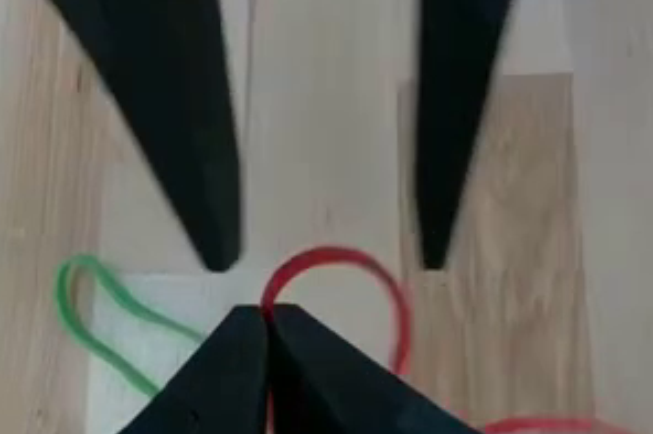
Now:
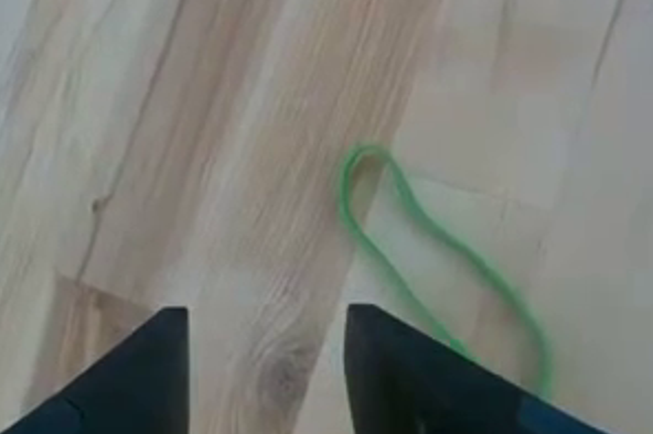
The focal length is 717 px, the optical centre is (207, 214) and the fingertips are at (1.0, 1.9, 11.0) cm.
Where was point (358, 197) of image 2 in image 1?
[81, 305]
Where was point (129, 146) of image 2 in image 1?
out of view
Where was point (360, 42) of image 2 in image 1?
[50, 169]
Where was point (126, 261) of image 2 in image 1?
out of view
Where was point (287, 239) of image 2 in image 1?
[30, 362]
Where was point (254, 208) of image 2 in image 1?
out of view
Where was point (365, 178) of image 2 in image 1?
[83, 287]
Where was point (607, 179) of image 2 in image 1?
[276, 232]
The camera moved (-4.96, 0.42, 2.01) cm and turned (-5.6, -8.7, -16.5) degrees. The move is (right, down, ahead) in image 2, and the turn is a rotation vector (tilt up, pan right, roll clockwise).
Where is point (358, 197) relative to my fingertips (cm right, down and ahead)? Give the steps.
Same point in image 1: (81, 305)
Lens distortion: small
Corrected for the turn = (81, 305) rotated by (5.6, 8.7, 16.5) degrees = (180, 211)
Shift in x = 180 - 358 = -178 px
Pixels from centre = 180 - 207 = -27 px
Depth = (focal length * move right - pixels from centre * move ahead) / shift = (717 * (-4.96) - (-27) * 2.01) / (-178) = (-3556.32 - (-54.27)) / (-178) = -3502.05 / (-178) = 19.7 cm
Right of the camera = (x - centre x) * depth / focal length = (358 - 207) * 19.7 / 717 = 4.1 cm
Down from the camera = (y - centre y) * depth / focal length = (197 - 214) * 19.7 / 717 = -0.5 cm
From the fingertips = (right, down, depth) - fingertips = (4.1, -0.5, 19.7) - (1.0, 1.9, 11.0) = (3.1, -2.4, 8.7) cm
Would the fingertips close on that exact spot? no
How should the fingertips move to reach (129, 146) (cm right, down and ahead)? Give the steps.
Same point in image 1: out of view, so can't triangulate
Depth by eye ≈ 22.2 cm
Right of the camera = (x - centre x) * depth / focal length = (129 - 207) * 22.2 / 717 = -2.4 cm
Down from the camera = (y - centre y) * depth / focal length = (146 - 214) * 22.2 / 717 = -2.1 cm
From the fingertips = (right, down, depth) - fingertips = (-2.4, -2.1, 22.2) - (1.0, 1.9, 11.0) = (-3.4, -4.0, 11.2) cm
Would the fingertips close on that exact spot? no
